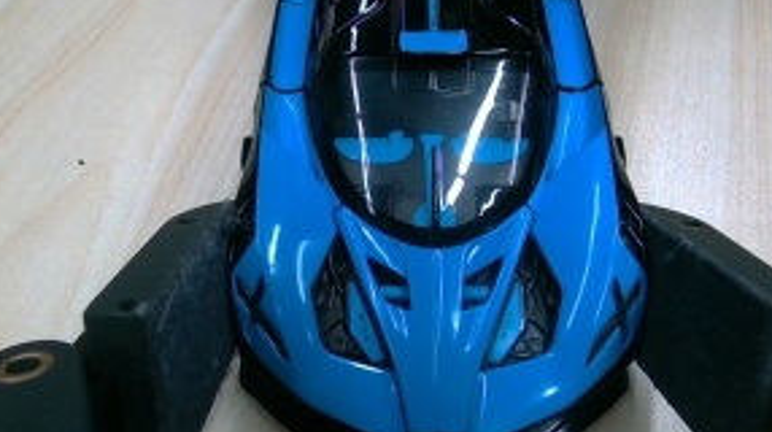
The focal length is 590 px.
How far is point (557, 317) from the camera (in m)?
0.079
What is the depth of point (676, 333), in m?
0.079
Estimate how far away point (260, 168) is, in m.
0.089
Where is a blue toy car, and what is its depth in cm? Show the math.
Location: (438, 236)
Endpoints: (244, 162), (636, 204)
Apparent size = √((636 − 244)² + (204 − 162)²) = 394 px
Real size ≈ 5.9 cm
Depth = focal length × real size / apparent size = 590 × 5.9 / 394 = 8.8 cm
